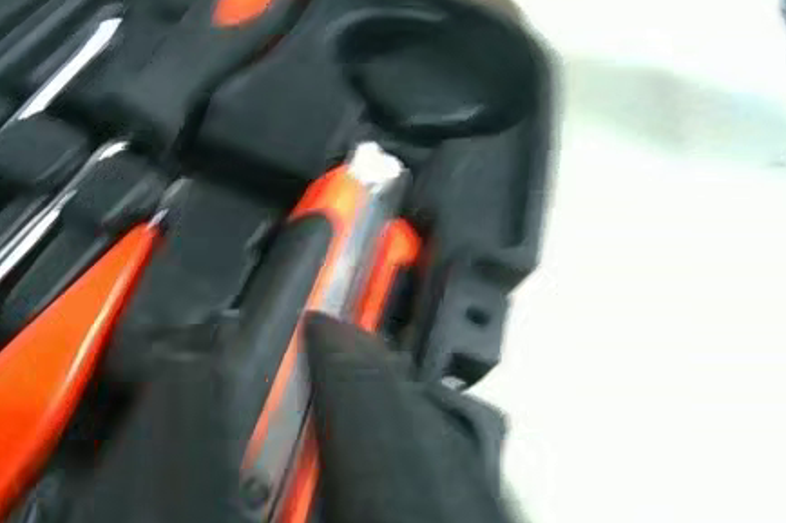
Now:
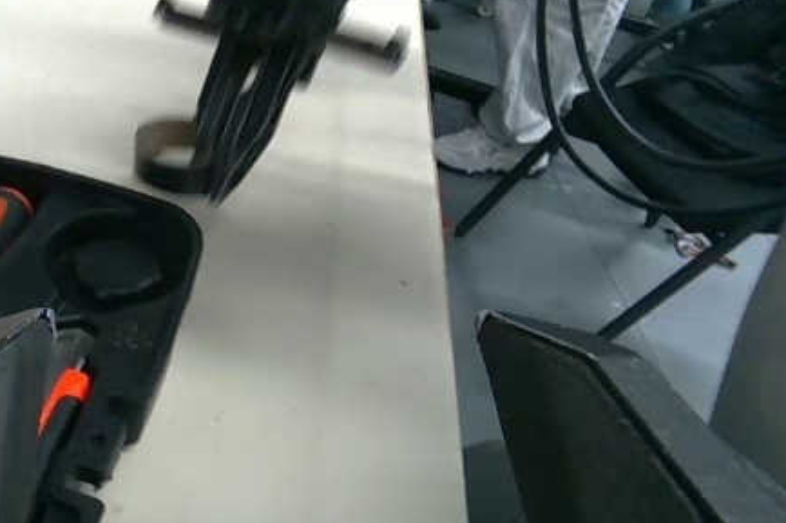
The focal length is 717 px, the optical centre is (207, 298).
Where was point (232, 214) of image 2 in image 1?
hidden
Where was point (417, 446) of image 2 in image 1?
out of view
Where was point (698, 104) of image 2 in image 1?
out of view
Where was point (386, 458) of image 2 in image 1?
out of view
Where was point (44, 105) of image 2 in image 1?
out of view
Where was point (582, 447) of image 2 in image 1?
on the gripper
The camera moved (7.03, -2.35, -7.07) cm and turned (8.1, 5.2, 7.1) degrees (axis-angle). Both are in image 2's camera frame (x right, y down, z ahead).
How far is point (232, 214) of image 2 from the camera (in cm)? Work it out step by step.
In image 1: hidden, so can't triangulate
Depth ≈ 32.9 cm
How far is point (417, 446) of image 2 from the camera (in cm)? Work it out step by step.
In image 1: out of view, so can't triangulate
Depth ≈ 24.3 cm
